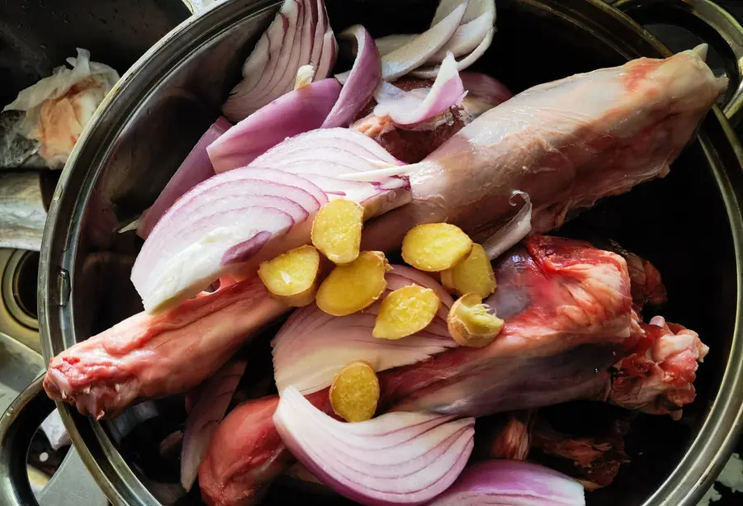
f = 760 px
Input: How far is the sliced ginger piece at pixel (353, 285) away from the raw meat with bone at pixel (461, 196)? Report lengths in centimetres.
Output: 6.0cm
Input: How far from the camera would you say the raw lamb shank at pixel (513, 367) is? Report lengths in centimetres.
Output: 28.9cm
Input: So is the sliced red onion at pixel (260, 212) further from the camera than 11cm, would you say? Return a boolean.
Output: True
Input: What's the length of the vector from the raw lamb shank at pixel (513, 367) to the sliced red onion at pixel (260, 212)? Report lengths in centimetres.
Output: 11.1cm
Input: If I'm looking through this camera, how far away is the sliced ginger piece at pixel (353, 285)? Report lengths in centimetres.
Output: 27.9cm
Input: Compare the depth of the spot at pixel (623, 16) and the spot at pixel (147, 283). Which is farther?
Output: The spot at pixel (623, 16)
